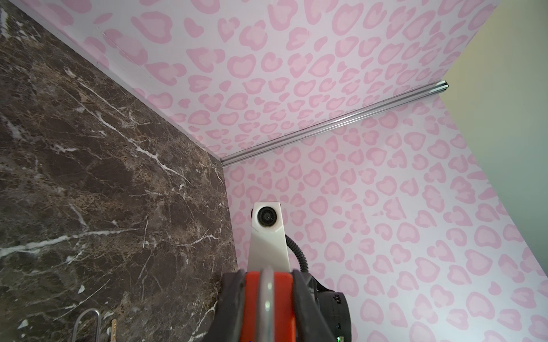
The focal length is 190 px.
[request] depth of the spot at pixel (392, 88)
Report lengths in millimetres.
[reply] about 731 mm
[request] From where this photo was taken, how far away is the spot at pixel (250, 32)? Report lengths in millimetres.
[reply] about 414 mm
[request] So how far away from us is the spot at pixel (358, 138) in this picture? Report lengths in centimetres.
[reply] about 79.8 cm
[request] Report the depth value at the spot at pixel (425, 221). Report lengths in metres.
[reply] about 0.680 m
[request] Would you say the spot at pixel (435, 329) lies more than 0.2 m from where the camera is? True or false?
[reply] true
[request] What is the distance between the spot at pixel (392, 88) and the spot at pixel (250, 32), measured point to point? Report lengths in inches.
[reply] about 23.9 in
